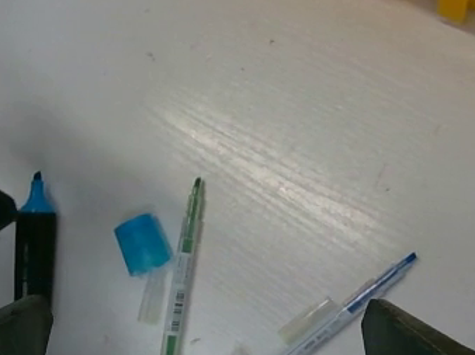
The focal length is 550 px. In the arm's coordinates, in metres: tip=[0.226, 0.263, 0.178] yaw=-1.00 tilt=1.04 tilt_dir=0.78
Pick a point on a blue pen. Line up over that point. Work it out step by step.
Blue pen: pixel (329, 327)
Going straight down, the gripper lands at: (315, 314)
Offset right in the picture ≈ 0.008 m
Offset up in the picture ≈ -0.008 m
Picture right, in the arm's axes = (cos(yaw), sin(yaw)) = (cos(-1.00), sin(-1.00)) = (0.540, -0.841)
Picture up, in the arm's axes = (-sin(yaw), cos(yaw)) = (0.841, 0.540)
Move = offset right × picture right + offset up × picture up = 0.008 × (0.540, -0.841) + (-0.008) × (0.841, 0.540) = (-0.002, -0.011) m
New position = tip + move = (0.226, 0.263) + (-0.002, -0.011) = (0.224, 0.252) m
Length of the move = √((-0.002)² + (-0.011)²) = 0.011 m
Lined up already (within 0.02 m)? 0.011 < 0.02, so yes
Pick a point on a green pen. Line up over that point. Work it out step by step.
Green pen: pixel (179, 296)
Going straight down, the gripper lands at: (315, 314)
Offset right in the picture ≈ -0.077 m
Offset up in the picture ≈ 0.009 m
Picture right, in the arm's axes = (cos(yaw), sin(yaw)) = (cos(-1.00), sin(-1.00)) = (0.540, -0.841)
Picture up, in the arm's axes = (-sin(yaw), cos(yaw)) = (0.841, 0.540)
Move = offset right × picture right + offset up × picture up = -0.077 × (0.540, -0.841) + 0.009 × (0.841, 0.540) = (-0.034, 0.070) m
New position = tip + move = (0.226, 0.263) + (-0.034, 0.070) = (0.192, 0.333) m
Length of the move = √((-0.034)² + 0.070²) = 0.078 m
Lined up already (within 0.02 m)? 0.078 ≥ 0.02, so no
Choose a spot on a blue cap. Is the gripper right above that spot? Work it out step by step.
Blue cap: pixel (145, 247)
Going straight down, the gripper lands at: (315, 314)
Offset right in the picture ≈ -0.096 m
Offset up in the picture ≈ 0.038 m
Picture right, in the arm's axes = (cos(yaw), sin(yaw)) = (cos(-1.00), sin(-1.00)) = (0.540, -0.841)
Picture up, in the arm's axes = (-sin(yaw), cos(yaw)) = (0.841, 0.540)
Move = offset right × picture right + offset up × picture up = -0.096 × (0.540, -0.841) + 0.038 × (0.841, 0.540) = (-0.020, 0.101) m
New position = tip + move = (0.226, 0.263) + (-0.020, 0.101) = (0.206, 0.364) m
Length of the move = √((-0.020)² + 0.101²) = 0.103 m
Lined up (within 0.02 m)? 0.103 ≥ 0.02, so no
